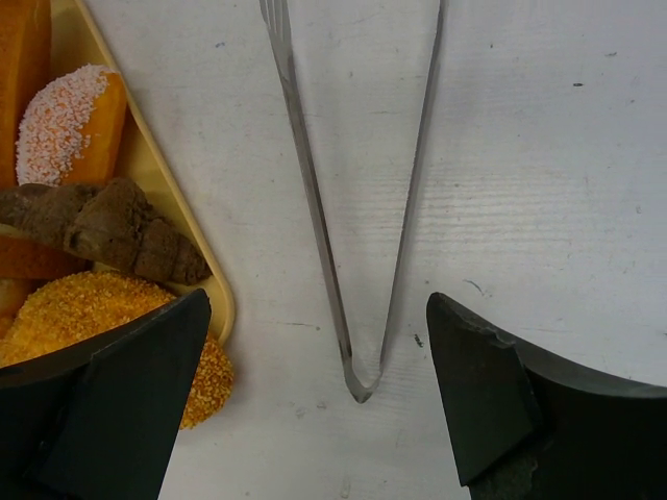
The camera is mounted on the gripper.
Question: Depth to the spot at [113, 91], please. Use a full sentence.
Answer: The spot at [113, 91] has a depth from the camera of 25.6 centimeters.

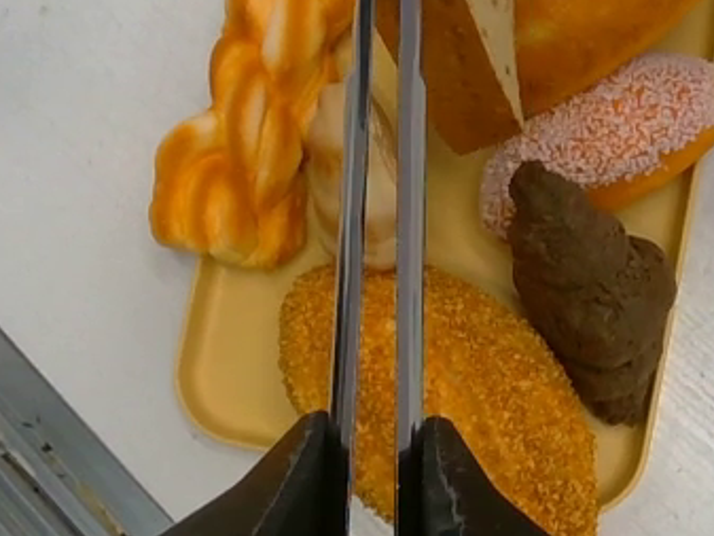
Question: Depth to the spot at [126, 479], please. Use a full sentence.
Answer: The spot at [126, 479] has a depth from the camera of 41.5 centimeters.

